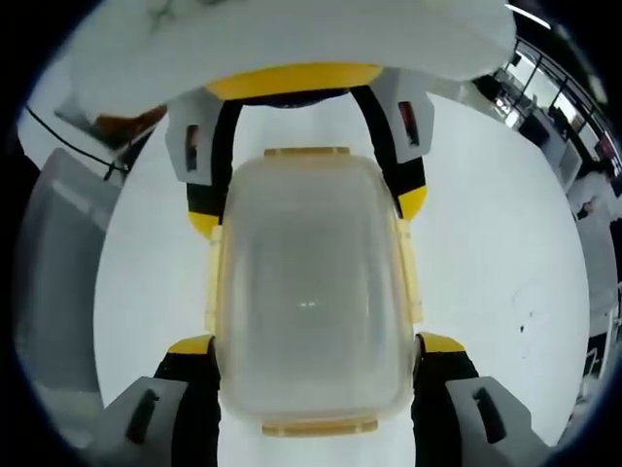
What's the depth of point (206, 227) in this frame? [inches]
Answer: Roughly 5.0 inches.
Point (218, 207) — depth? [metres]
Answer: It's 0.116 metres away.
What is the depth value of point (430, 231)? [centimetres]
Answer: Around 19.6 centimetres.
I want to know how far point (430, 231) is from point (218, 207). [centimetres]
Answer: It's about 20.0 centimetres.
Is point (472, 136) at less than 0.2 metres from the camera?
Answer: No
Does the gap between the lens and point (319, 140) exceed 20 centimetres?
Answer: Yes
